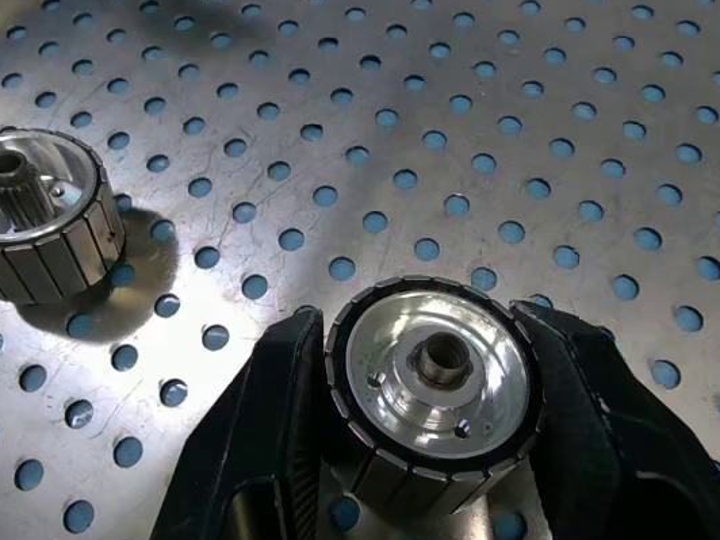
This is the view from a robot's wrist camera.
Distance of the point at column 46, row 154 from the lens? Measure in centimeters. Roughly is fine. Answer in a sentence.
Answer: The point at column 46, row 154 is at a depth of 12 cm.
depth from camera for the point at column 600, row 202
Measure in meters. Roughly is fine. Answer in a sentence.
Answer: The point at column 600, row 202 is at a depth of 0.14 m.
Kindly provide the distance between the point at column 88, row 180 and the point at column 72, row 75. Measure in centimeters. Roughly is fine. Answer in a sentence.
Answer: The point at column 88, row 180 and the point at column 72, row 75 sit about 7 cm from each other.
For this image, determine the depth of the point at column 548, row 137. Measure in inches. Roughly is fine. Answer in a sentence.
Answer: The estimated depth of the point at column 548, row 137 from the camera is 6 in.
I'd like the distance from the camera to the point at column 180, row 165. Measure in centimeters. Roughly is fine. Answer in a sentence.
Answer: The point at column 180, row 165 is at a depth of 15 cm.
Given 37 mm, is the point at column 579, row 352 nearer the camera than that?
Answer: no
